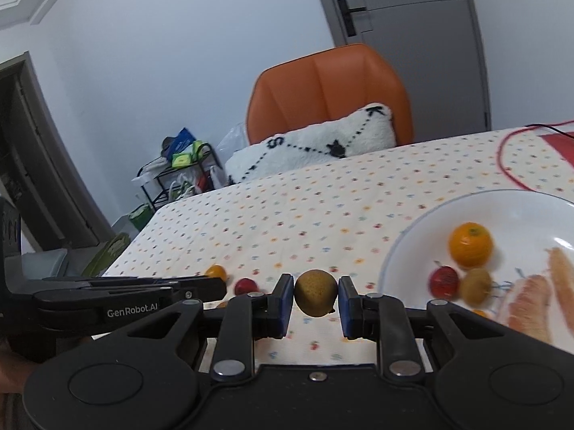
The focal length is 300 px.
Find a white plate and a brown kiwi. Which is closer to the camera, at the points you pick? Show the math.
White plate: at (521, 206), depth ≈ 22.5 cm
Brown kiwi: at (314, 292), depth ≈ 12.4 cm
Depths: 12.4 < 22.5
Closer to the camera: brown kiwi
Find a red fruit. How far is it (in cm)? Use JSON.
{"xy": [444, 281], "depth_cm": 20.3}
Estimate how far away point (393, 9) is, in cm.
136.6
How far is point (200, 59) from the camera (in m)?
1.644
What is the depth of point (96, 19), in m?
1.431
